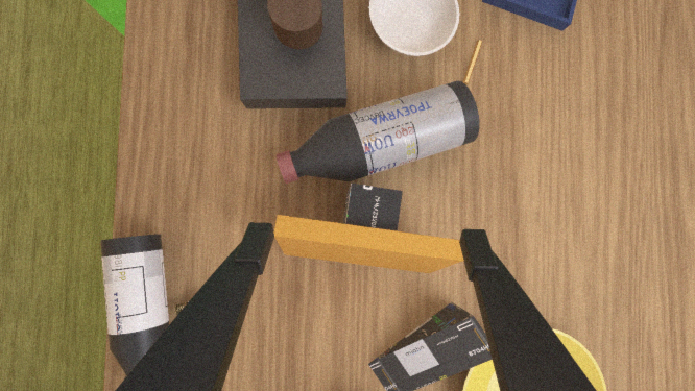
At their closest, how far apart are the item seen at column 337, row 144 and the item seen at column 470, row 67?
0.028 m
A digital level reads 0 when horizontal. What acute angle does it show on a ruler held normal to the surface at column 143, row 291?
51 deg
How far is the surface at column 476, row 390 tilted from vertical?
57 deg
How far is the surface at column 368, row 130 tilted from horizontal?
7 deg
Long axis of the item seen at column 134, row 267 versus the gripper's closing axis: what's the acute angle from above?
81 deg
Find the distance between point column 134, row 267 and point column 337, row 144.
0.210 m
